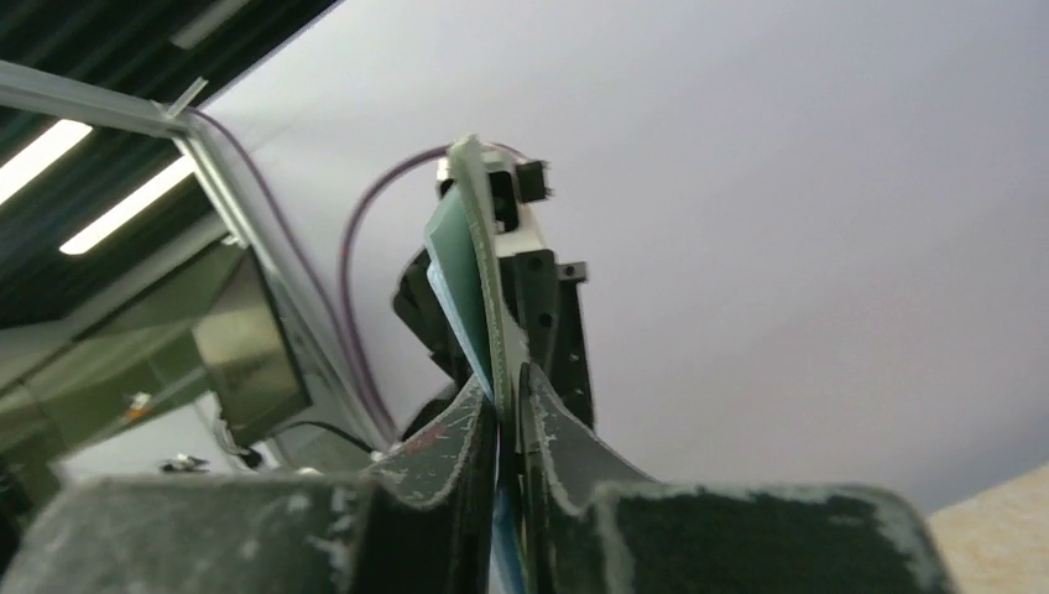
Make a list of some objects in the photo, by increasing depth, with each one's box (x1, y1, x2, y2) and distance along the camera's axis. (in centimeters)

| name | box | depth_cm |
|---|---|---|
| black monitor | [193, 250, 312, 447] | 68.6 |
| fluorescent ceiling light | [59, 157, 194, 255] | 334.9 |

